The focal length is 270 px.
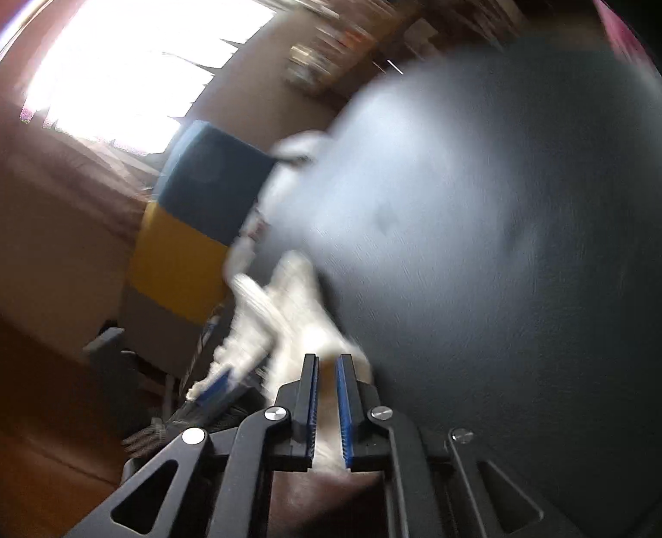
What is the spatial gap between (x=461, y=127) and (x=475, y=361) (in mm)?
186

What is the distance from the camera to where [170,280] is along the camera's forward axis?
98.9 cm

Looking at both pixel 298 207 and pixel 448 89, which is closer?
pixel 448 89

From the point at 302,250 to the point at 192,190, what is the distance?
2.694 feet

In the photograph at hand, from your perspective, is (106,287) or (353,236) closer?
(353,236)

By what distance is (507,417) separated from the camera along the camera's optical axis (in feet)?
0.262

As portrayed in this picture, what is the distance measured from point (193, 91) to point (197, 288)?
1.004 metres

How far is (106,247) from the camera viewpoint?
1027mm

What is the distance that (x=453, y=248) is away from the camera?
0.147 metres

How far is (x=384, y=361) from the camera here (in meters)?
0.152

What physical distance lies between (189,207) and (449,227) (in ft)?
3.342

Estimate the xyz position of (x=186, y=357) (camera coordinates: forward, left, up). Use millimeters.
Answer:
(1116, 715, -426)

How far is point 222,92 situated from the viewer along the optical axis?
1007 mm

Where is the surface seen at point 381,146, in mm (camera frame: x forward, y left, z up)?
(284, -59, 145)

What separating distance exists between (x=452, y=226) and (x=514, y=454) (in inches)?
5.21

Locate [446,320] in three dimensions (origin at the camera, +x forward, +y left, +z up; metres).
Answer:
(0.130, -0.062, -0.027)

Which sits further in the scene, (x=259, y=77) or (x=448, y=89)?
(x=259, y=77)

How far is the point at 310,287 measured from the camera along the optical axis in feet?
0.729

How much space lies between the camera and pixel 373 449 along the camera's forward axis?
6.3 centimetres

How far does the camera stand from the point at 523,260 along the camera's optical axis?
0.105 m

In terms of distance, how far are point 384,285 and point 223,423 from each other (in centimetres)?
14.3

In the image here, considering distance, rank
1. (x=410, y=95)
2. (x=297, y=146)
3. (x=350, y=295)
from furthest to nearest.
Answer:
(x=297, y=146) > (x=410, y=95) > (x=350, y=295)

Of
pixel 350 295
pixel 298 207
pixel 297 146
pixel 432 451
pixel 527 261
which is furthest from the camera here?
pixel 297 146
